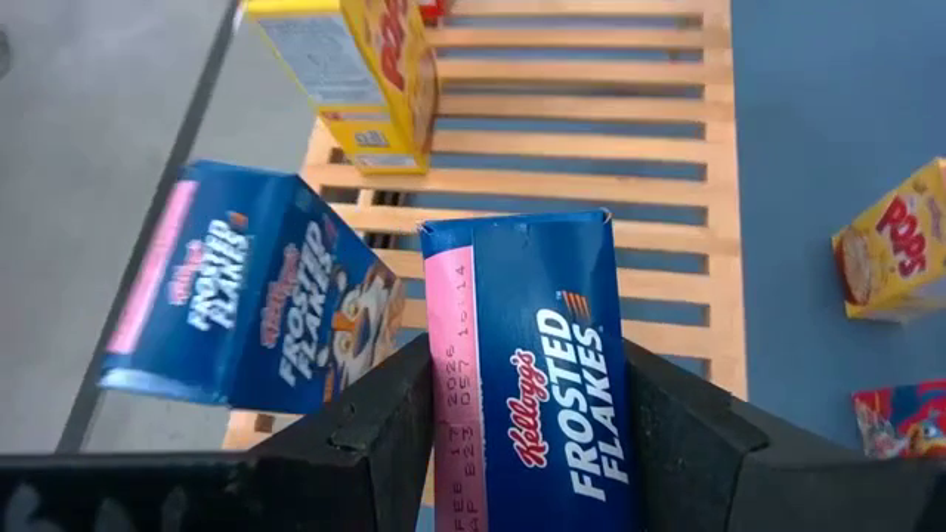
breadth of the blue cereal box @ (260, 316): 7.0 centimeters
depth reading for the blue cereal box @ (260, 316): 14.0 centimeters
the yellow cereal box @ (892, 244) camera range: 33.1 centimeters
